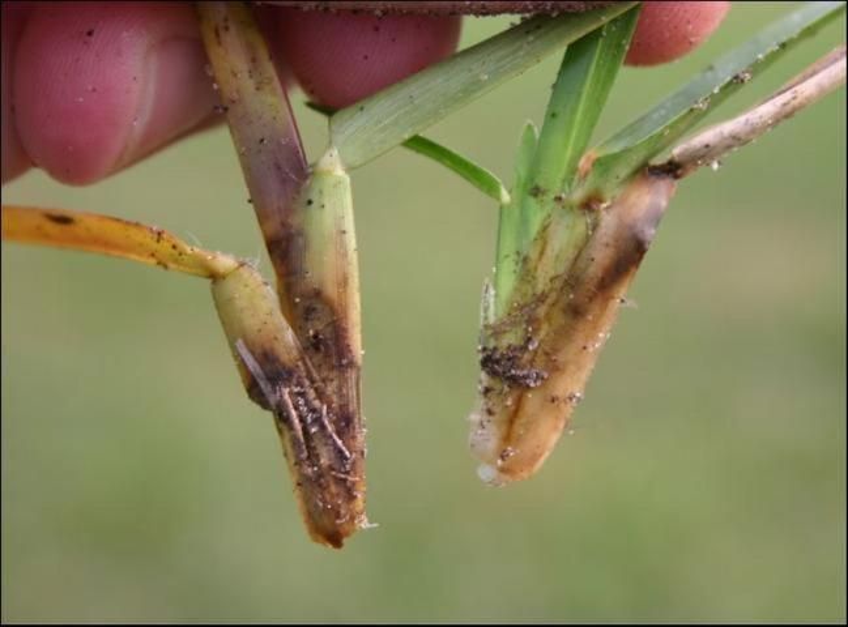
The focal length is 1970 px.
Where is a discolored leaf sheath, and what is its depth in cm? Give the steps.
Position in the image: (327, 291)
Endpoints: (316, 163), (353, 451)
Span in pixels = √((353 − 316)² + (451 − 163)²) = 290 px
Real span ≈ 2.6 cm
Distance = focal length × real span / span in pixels = 1970 × 2.6 / 290 = 17.7 cm
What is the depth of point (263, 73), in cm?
18.4
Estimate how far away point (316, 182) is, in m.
0.178
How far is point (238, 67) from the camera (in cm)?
18.5
